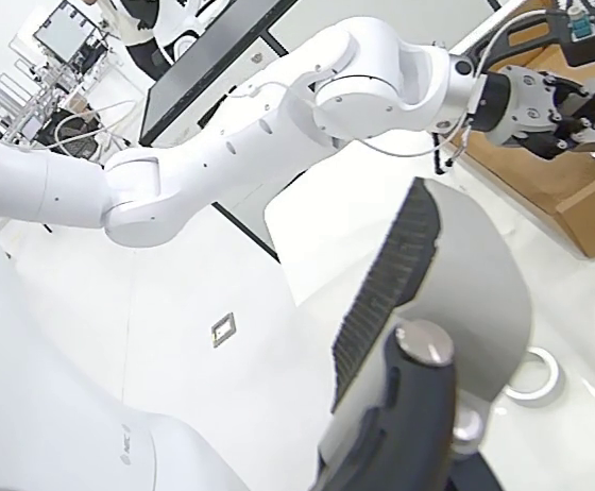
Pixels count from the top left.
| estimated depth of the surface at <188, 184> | 0.555 m |
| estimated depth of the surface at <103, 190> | 0.555 m |
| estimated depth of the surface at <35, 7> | 4.724 m |
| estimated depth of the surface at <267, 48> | 1.037 m |
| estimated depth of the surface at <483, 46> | 0.503 m |
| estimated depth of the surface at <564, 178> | 0.605 m |
